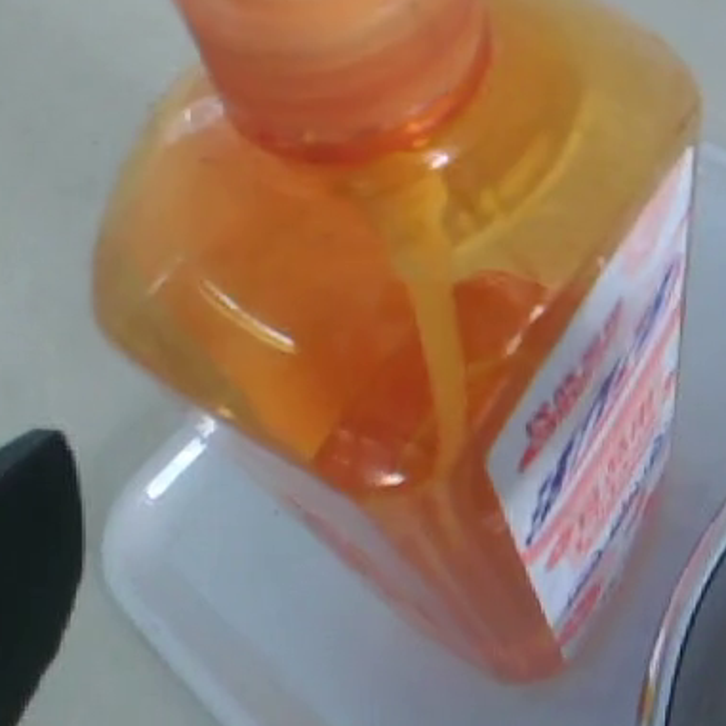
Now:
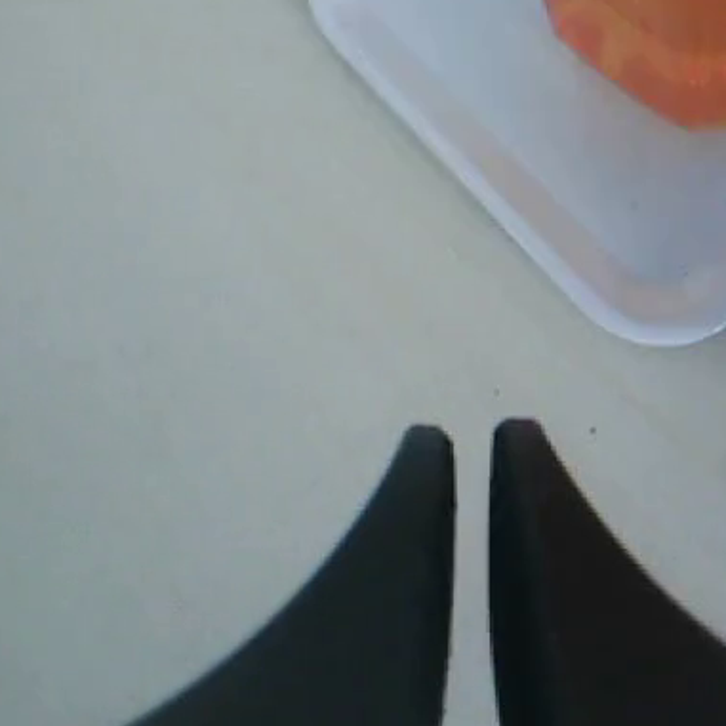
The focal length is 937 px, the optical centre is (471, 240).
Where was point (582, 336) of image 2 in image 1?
out of view
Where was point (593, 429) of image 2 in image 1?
out of view
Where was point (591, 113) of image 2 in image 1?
[414, 664]
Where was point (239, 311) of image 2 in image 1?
out of view
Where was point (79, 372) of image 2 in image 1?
out of view
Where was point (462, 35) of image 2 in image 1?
[269, 583]
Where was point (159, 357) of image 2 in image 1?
out of view
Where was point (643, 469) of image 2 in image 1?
out of view
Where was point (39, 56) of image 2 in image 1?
out of view
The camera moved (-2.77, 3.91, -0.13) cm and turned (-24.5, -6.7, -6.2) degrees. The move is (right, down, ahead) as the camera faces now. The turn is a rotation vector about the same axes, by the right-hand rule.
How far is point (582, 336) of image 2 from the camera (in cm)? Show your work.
Same point in image 1: out of view, so can't triangulate
Depth ≈ 29.5 cm
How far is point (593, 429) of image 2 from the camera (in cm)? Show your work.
Same point in image 1: out of view, so can't triangulate
Depth ≈ 28.7 cm
